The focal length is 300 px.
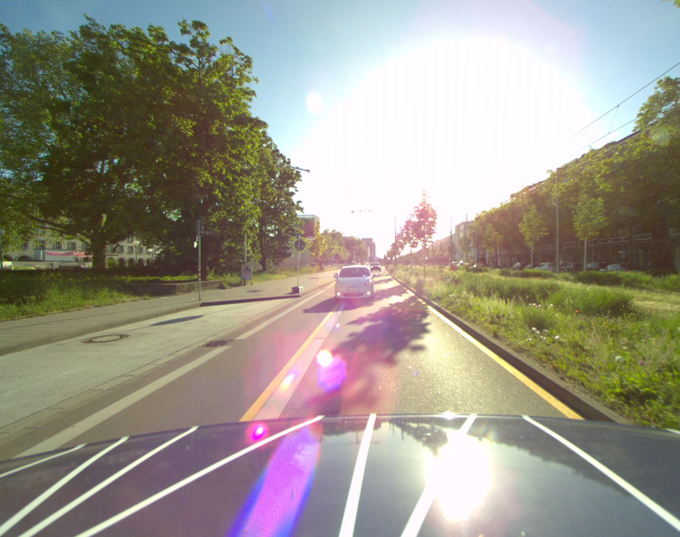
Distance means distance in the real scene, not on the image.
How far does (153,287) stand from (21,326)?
19.5 ft

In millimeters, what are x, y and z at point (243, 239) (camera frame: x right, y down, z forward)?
(-6028, -1901, 20040)

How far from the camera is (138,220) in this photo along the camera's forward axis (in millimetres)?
17312

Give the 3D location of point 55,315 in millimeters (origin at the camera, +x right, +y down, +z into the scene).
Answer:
(-8172, 1348, 9711)

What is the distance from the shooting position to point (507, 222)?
2352 inches

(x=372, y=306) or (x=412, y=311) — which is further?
(x=372, y=306)

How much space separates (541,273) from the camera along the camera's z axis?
20.7m

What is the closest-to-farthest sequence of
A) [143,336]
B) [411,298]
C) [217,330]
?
[143,336], [217,330], [411,298]

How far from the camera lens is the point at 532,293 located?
905cm

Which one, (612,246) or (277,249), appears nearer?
(277,249)

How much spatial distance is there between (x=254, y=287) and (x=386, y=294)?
8891 mm

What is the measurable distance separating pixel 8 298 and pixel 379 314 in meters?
10.5

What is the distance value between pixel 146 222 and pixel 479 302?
14544 mm

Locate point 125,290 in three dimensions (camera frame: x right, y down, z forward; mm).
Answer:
(-9575, 976, 14704)

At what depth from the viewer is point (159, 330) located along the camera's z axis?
28.3 ft

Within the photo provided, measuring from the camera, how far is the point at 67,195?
2314cm

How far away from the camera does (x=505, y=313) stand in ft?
24.6

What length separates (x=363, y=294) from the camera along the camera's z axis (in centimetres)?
1200

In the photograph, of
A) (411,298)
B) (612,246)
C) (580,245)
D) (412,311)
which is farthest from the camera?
(580,245)

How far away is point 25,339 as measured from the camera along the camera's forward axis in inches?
284

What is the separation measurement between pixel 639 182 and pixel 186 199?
117 ft

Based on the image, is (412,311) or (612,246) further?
(612,246)

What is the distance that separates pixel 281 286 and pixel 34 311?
1200cm
